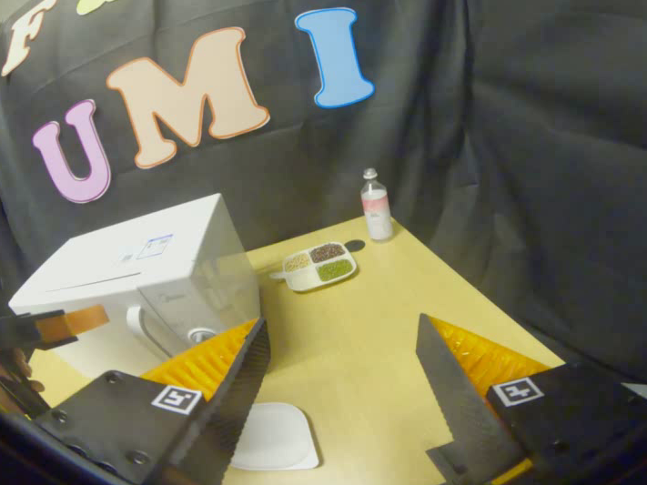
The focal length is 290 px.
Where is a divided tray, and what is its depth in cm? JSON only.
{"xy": [319, 266], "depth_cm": 65.7}
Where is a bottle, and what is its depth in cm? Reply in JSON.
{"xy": [376, 206], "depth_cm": 69.3}
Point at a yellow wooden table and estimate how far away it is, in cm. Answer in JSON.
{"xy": [373, 322], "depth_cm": 46.5}
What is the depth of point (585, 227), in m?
0.551
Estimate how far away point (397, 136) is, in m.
0.814
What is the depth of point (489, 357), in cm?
9.1
